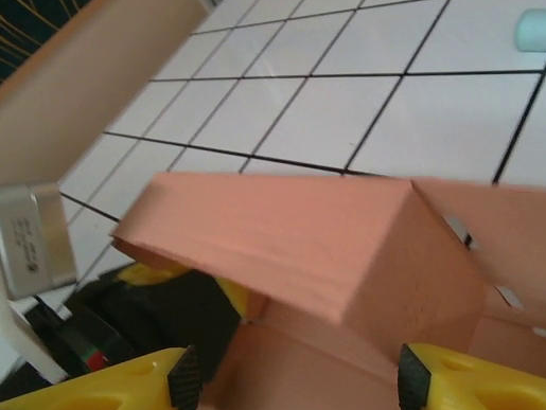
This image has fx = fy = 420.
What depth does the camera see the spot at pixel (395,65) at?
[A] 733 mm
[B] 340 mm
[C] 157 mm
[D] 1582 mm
[B] 340 mm
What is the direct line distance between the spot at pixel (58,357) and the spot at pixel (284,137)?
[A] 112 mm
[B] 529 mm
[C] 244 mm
[C] 244 mm
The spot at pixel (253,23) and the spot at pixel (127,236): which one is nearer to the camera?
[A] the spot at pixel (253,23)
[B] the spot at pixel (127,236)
[B] the spot at pixel (127,236)
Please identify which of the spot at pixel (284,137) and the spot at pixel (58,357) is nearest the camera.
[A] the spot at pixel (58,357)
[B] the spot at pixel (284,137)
[A] the spot at pixel (58,357)
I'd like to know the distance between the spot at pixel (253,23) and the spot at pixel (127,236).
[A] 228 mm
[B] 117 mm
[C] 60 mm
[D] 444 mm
[D] 444 mm
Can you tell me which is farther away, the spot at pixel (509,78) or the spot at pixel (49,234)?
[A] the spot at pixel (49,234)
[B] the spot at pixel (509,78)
[B] the spot at pixel (509,78)
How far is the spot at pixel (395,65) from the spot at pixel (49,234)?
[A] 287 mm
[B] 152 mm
[A] 287 mm
